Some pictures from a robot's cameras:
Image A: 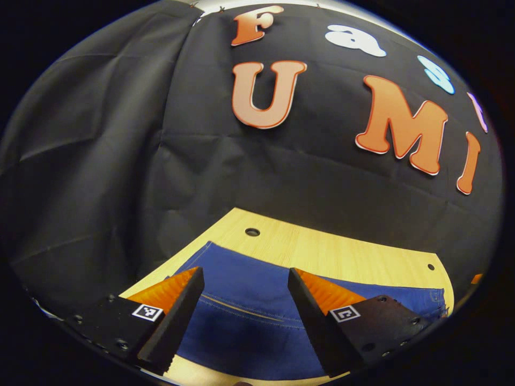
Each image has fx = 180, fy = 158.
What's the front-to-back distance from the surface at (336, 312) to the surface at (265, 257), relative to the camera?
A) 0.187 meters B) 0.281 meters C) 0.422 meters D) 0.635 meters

C)

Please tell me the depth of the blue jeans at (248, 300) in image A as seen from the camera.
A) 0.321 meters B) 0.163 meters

A)

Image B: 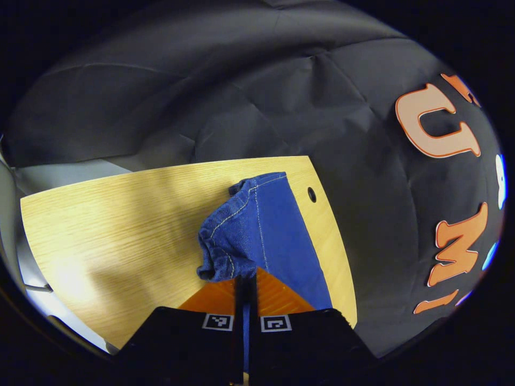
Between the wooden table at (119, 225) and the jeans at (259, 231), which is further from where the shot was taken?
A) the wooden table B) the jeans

B)

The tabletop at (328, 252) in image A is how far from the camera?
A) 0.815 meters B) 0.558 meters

B)

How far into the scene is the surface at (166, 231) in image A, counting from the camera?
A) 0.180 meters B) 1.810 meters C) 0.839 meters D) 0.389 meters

C)

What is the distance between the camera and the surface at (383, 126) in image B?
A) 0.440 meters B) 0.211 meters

A)

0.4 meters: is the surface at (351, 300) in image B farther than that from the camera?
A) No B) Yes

B)

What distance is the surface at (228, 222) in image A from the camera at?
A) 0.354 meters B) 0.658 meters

B)

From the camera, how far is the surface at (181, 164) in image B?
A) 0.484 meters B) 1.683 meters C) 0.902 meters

C)

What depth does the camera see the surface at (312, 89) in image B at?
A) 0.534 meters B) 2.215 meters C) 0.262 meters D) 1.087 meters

A)

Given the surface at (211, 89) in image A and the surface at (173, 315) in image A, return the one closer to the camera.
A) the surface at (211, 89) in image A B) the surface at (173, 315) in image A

B)

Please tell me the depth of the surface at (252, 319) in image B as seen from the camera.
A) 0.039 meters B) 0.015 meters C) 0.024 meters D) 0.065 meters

D)

